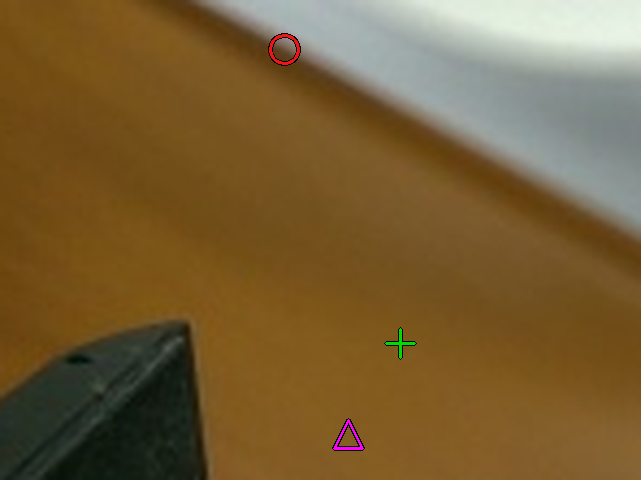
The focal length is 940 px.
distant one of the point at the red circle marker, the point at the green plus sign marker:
the point at the red circle marker
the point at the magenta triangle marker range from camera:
0.226 metres
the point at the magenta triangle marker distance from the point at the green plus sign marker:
0.026 metres
